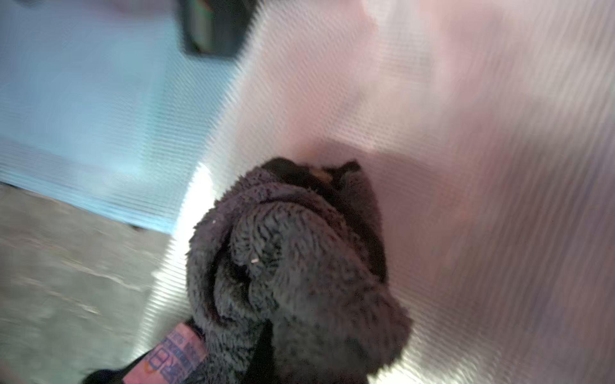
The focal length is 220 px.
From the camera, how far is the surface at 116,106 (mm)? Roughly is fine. roughly 142 mm
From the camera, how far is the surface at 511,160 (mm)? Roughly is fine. roughly 98 mm
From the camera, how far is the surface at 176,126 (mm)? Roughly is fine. roughly 136 mm
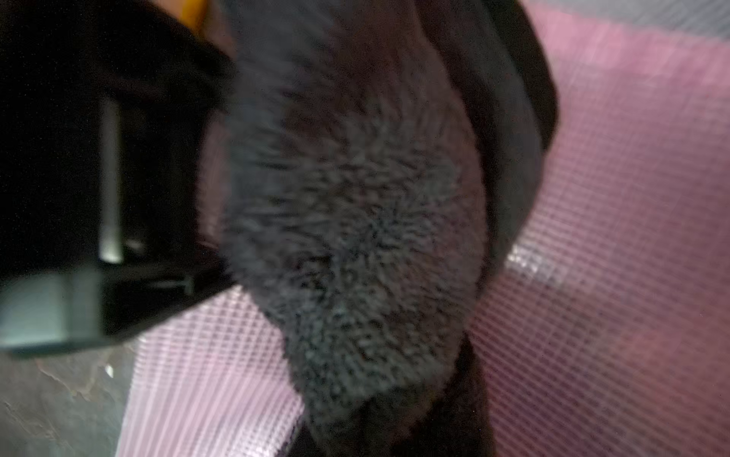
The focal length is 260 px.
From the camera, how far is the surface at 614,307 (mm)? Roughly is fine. roughly 77 mm
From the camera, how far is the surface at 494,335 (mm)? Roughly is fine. roughly 89 mm
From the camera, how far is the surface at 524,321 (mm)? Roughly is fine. roughly 86 mm
